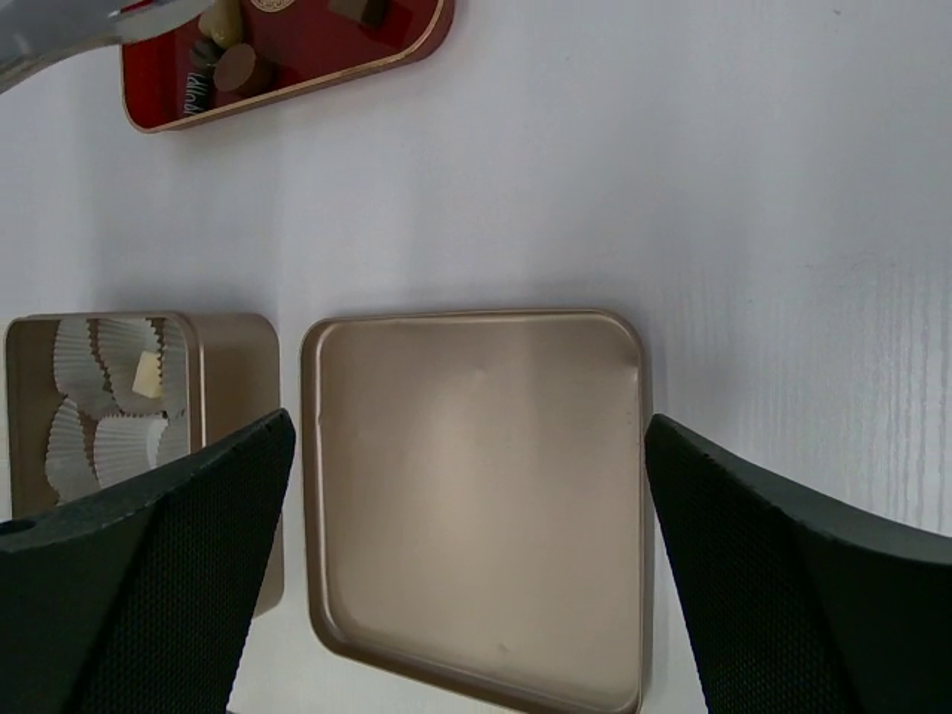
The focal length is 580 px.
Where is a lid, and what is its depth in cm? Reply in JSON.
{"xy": [473, 472], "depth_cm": 28.5}
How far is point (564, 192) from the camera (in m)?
0.258
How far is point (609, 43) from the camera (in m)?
0.247
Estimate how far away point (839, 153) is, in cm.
21.0
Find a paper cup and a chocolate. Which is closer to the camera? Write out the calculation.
Paper cup: pixel (70, 476), depth ≈ 39.6 cm
Chocolate: pixel (243, 73), depth ≈ 31.9 cm
Compare the depths: 31.9 < 39.6
Closer: chocolate
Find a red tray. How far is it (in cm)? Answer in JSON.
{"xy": [319, 48], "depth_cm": 31.5}
